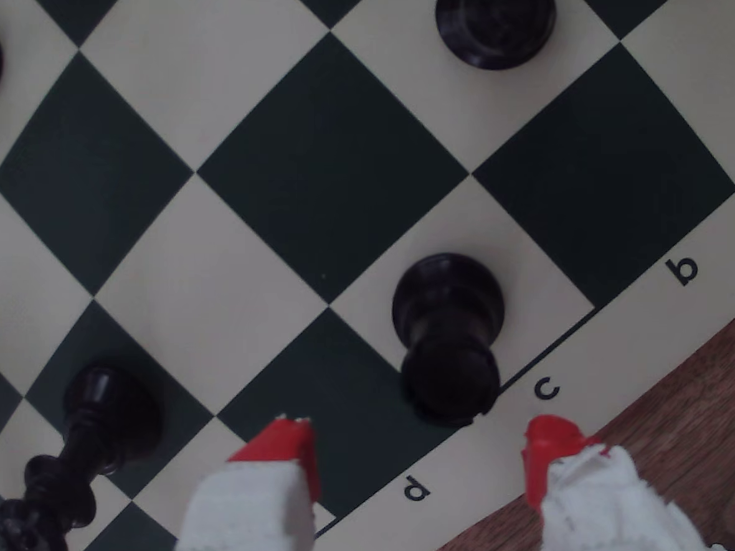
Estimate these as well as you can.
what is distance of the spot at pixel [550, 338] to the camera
147 millimeters.

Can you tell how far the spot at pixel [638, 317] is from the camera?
144 millimeters.

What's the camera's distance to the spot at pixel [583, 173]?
136 millimeters.

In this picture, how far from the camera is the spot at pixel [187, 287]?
151 millimeters.

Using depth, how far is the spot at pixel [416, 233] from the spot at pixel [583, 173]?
33 millimeters.

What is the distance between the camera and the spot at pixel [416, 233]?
142 millimeters.

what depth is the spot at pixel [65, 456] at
132 millimeters.

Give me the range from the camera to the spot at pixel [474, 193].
139 millimeters.

